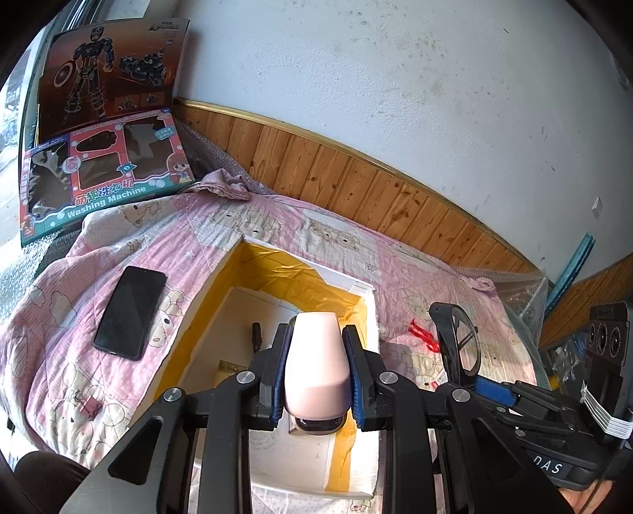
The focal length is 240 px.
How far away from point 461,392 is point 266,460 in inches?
11.31

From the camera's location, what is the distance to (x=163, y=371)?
0.192 metres

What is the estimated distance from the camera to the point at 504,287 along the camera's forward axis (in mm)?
849

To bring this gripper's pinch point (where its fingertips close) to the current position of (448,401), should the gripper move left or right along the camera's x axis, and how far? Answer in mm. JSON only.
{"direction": "right", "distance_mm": 43}

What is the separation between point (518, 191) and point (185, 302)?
3.408 ft

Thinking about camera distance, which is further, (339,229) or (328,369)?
(339,229)

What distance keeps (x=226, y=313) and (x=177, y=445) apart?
1.167 ft

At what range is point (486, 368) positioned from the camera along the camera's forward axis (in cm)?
50.8

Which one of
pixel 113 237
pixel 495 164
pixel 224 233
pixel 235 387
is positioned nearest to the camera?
pixel 235 387

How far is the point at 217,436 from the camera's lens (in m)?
0.048

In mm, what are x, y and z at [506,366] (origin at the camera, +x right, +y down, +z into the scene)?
(601, 312, 544)

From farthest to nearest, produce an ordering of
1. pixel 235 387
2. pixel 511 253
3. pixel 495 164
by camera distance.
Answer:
1. pixel 511 253
2. pixel 495 164
3. pixel 235 387

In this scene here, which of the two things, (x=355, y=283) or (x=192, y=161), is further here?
(x=192, y=161)

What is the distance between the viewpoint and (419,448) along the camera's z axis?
4.5 cm

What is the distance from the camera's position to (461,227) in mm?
739

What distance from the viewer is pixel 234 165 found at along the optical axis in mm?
674

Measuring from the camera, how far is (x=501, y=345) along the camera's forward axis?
2.029 feet

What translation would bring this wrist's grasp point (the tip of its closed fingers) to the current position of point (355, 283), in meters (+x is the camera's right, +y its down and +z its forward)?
(0.061, -0.011, 0.249)

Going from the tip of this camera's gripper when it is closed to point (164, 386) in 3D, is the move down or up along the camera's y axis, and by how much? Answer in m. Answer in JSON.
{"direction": "down", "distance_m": 0.093}

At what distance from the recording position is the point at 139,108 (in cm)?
44.4

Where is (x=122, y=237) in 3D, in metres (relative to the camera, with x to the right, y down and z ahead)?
(-0.407, -0.064, 0.387)

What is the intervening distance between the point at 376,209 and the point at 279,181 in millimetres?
319

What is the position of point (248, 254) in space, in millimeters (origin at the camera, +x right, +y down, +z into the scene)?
(-107, -21, 372)

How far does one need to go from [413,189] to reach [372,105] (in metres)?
0.288

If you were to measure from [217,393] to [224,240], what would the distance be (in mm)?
491

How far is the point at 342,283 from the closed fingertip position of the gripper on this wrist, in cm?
25.7
